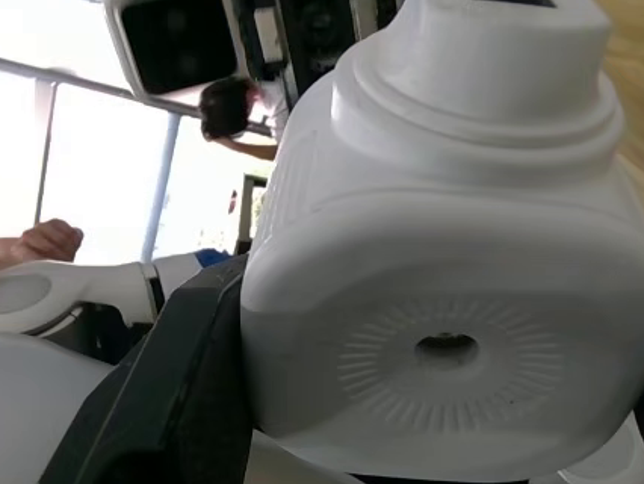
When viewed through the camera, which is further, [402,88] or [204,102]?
[204,102]

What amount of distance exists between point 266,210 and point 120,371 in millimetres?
26

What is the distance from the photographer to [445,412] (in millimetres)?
89

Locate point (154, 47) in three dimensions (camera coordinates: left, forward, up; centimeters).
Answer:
(6.5, 23.3, 7.6)

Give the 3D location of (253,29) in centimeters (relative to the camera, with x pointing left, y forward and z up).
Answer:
(2.6, 22.1, 8.0)

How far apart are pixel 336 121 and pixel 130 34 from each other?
182 mm

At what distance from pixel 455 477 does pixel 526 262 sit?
49 mm

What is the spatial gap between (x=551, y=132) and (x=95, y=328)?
30.6 cm

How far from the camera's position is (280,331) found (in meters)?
0.075

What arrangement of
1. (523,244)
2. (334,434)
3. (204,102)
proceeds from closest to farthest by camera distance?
(523,244) < (334,434) < (204,102)

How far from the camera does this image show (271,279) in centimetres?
7.0

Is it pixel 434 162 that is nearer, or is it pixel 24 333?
pixel 434 162

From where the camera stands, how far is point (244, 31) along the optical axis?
8.82 inches

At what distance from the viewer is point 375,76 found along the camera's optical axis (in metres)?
0.072

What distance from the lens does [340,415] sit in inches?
3.49

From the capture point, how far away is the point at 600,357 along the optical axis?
7.5 centimetres

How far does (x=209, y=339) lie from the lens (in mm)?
73

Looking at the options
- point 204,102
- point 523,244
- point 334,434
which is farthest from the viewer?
point 204,102

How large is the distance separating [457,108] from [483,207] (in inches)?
0.47

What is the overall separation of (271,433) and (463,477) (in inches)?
1.30

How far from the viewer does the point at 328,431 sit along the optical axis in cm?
9.1

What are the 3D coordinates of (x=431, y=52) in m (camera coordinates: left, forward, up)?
(-0.012, 0.065, 0.021)
